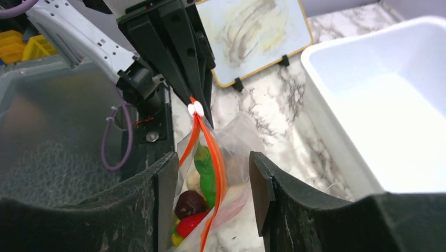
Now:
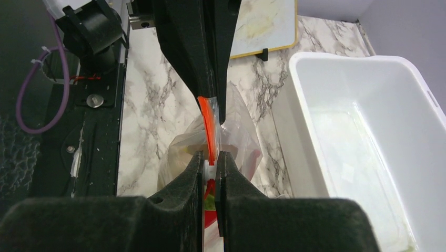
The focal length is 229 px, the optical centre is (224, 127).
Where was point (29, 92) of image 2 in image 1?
[108, 141]
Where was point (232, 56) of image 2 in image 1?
[254, 71]
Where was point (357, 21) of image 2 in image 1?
[379, 0]
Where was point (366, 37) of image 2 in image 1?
[393, 11]
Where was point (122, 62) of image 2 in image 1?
[167, 102]
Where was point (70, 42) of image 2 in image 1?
[127, 95]
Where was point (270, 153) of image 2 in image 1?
[312, 146]
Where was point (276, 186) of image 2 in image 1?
[325, 176]
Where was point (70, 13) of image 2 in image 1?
[122, 74]
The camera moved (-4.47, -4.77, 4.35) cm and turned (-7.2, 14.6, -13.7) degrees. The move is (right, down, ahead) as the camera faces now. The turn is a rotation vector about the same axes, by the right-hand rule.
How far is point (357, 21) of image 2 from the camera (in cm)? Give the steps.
Same point in image 1: (379, 0)
Lens distortion: small
Without the rotation = (379, 0) rotated by (7.2, -14.6, 13.7) degrees = (338, 13)
Shift in x = 338 - 357 = -19 px
Pixels from centre = 338 - 224 = 114 px
Depth = (focal length × move right - pixels from centre × move ahead) / shift = (229 × (-4.47) - 114 × 4.35) / (-19) = (-1023.63 - 495.9) / (-19) = -1519.53 / (-19) = 80.0 cm
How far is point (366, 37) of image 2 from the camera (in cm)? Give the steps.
Same point in image 1: (393, 11)
Lens distortion: small
Without the rotation = (393, 11) rotated by (7.2, -14.6, 13.7) degrees = (345, 28)
Shift in x = 345 - 366 = -21 px
Pixels from centre = 345 - 224 = 121 px
Depth = (focal length × move right - pixels from centre × move ahead) / shift = (229 × (-4.47) - 121 × 4.35) / (-21) = (-1023.63 - 526.35) / (-21) = -1549.98 / (-21) = 73.8 cm
